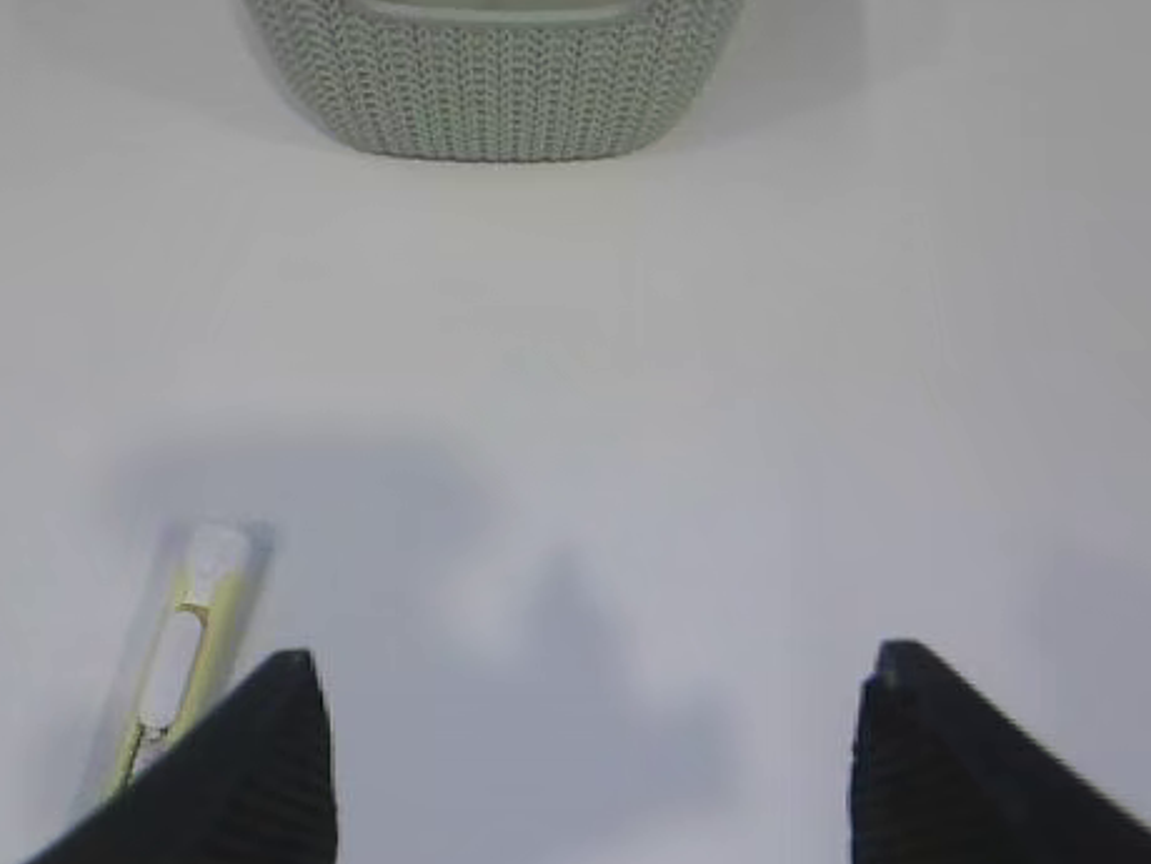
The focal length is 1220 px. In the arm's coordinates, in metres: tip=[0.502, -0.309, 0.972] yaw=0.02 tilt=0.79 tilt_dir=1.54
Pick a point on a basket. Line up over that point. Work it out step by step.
Basket: at (459, 83)
Going straight down, the gripper lands at: (535, 809)
Gap right in the picture ≈ -0.022 m
Gap up in the picture ≈ 0.188 m
Picture right, in the arm's axes = (cos(yaw), sin(yaw)) = (cos(0.02), sin(0.02)) = (1.000, 0.020)
Picture up, in the arm's axes = (-sin(yaw), cos(yaw)) = (-0.020, 1.000)
Move = gap right × picture right + gap up × picture up = -0.022 × (1.000, 0.020) + 0.188 × (-0.020, 1.000) = (-0.026, 0.188) m
Target = tip + move = (0.502, -0.309) + (-0.026, 0.188) = (0.476, -0.121) m
Length of the move = √((-0.026)² + 0.188²) = 0.190 m
Lined up before the move (within 0.02 m)? 0.190 ≥ 0.02, so no
